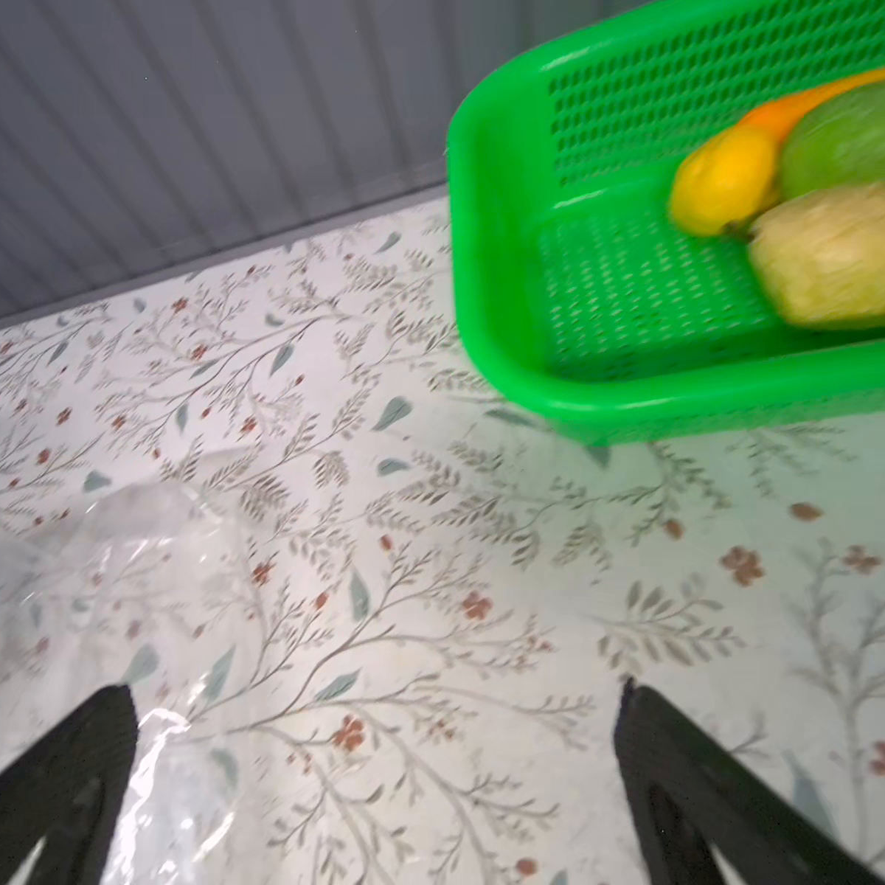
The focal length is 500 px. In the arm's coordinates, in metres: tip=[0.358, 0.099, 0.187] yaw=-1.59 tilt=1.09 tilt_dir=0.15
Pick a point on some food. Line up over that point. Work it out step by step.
Food: pixel (852, 253)
Going straight down, the gripper lands at: (490, 756)
Gap right in the picture: about 0.194 m
Gap up in the picture: about 0.172 m
Picture right, in the arm's axes = (cos(yaw), sin(yaw)) = (cos(-1.59), sin(-1.59)) = (-0.019, -1.000)
Picture up, in the arm's axes = (-sin(yaw), cos(yaw)) = (1.000, -0.019)
Move = gap right * picture right + gap up * picture up = 0.194 * (-0.019, -1.000) + 0.172 * (1.000, -0.019) = (0.168, -0.197) m
Goal = tip + move = (0.358, 0.099) + (0.168, -0.197) = (0.526, -0.098) m
Length of the move = sqrt(0.168^2 + (-0.197)^2) = 0.259 m
Lined up before the move (within 0.02 m)? 0.259 >= 0.02, so no
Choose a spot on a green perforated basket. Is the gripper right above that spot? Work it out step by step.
Green perforated basket: pixel (621, 327)
Going straight down, the gripper lands at: (490, 756)
Gap right in the picture: about 0.114 m
Gap up in the picture: about 0.216 m
Picture right, in the arm's axes = (cos(yaw), sin(yaw)) = (cos(-1.59), sin(-1.59)) = (-0.019, -1.000)
Picture up, in the arm's axes = (-sin(yaw), cos(yaw)) = (1.000, -0.019)
Move = gap right * picture right + gap up * picture up = 0.114 * (-0.019, -1.000) + 0.216 * (1.000, -0.019) = (0.214, -0.118) m
Goal = tip + move = (0.358, 0.099) + (0.214, -0.118) = (0.572, -0.019) m
Length of the move = sqrt(0.214^2 + (-0.118)^2) = 0.244 m
Lined up (within 0.02 m)? 0.244 >= 0.02, so no
